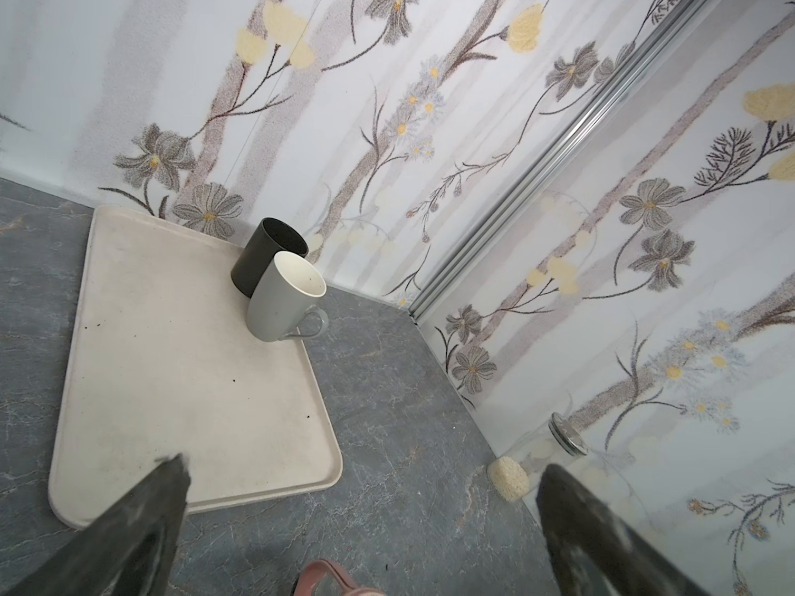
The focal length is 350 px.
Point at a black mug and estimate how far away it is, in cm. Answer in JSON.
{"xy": [262, 251], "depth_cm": 49.9}
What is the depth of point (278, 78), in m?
0.51
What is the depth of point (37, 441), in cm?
26.0
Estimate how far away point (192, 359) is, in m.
0.39
